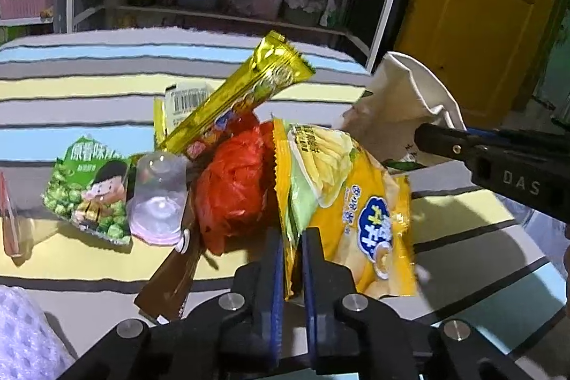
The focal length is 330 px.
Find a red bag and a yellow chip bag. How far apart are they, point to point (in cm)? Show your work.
Red bag: at (234, 188), depth ≈ 15.7 cm
Yellow chip bag: at (352, 205), depth ≈ 15.3 cm
Gap in the image plane ≈ 5.7 cm
Depth gap = 15.7 - 15.3 = 0.4 cm
Total distance = √(gap in the image plane² + depth gap²) = √(5.7² + 0.4²) = 5.7 cm
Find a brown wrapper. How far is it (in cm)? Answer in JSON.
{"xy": [171, 280], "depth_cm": 14.2}
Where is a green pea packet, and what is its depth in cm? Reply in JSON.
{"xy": [92, 194], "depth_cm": 15.2}
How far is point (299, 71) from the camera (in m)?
0.187
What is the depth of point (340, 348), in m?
0.064
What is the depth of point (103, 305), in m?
0.132
